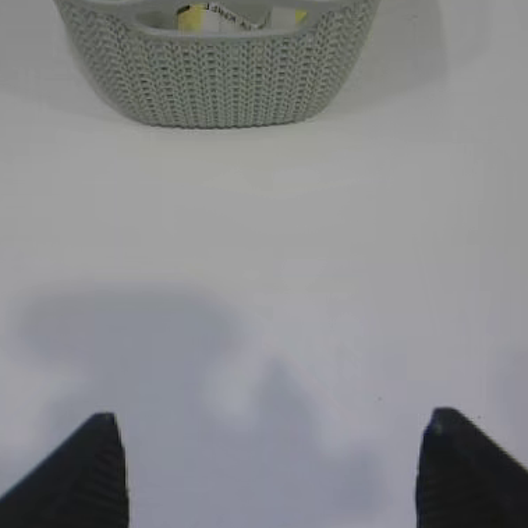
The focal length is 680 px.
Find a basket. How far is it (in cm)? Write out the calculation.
Location: (166, 75)
Endpoints: (78, 53), (358, 53)
Size in the image = 358 - 78 = 280 px
Actual size ≈ 12.9 cm
Depth = focal length × actual size / size in the image = 680 × 12.9 / 280 = 31.3 cm
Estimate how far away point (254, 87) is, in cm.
32.1
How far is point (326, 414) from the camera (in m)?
0.29
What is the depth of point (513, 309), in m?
0.32
